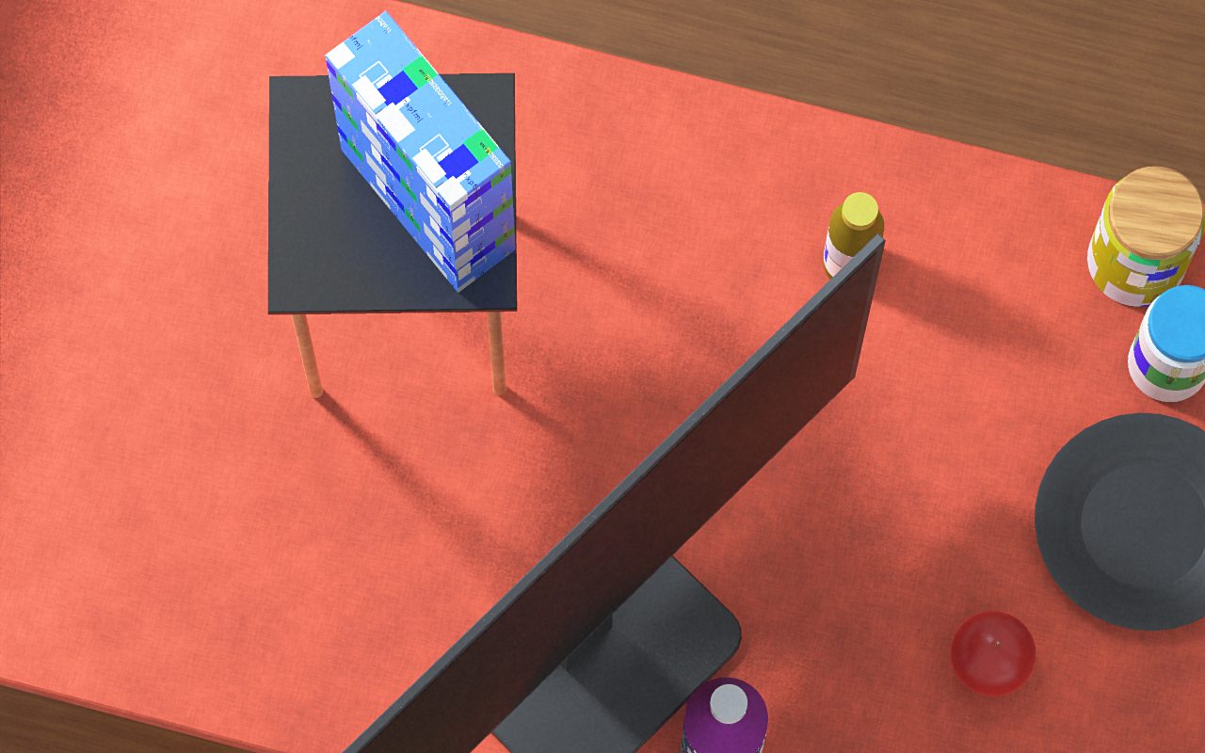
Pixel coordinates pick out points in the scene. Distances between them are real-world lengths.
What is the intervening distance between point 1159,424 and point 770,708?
42.2 centimetres

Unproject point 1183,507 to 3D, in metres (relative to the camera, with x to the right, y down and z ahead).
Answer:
(0.506, 0.114, 3.658)

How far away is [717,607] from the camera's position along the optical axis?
11.895ft

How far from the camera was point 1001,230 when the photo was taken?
373.1cm

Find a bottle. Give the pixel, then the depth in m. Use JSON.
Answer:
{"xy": [725, 718], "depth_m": 3.391}

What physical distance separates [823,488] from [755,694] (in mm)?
275

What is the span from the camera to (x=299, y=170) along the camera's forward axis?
3.418m

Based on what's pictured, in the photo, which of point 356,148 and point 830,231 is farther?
point 830,231

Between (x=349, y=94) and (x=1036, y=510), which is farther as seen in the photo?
(x=1036, y=510)

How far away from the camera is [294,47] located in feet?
12.387

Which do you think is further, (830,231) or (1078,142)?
(1078,142)

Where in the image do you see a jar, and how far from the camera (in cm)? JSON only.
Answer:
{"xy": [1146, 235], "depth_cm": 357.8}

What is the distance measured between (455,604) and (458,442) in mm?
145

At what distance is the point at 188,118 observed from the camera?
3757 millimetres

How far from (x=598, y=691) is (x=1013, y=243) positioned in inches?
21.60

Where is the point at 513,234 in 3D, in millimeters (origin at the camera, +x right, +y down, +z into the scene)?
(-71, -113, 3359)

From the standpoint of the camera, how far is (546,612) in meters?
3.259

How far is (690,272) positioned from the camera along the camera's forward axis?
3719 mm

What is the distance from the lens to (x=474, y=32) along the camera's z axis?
3780 mm
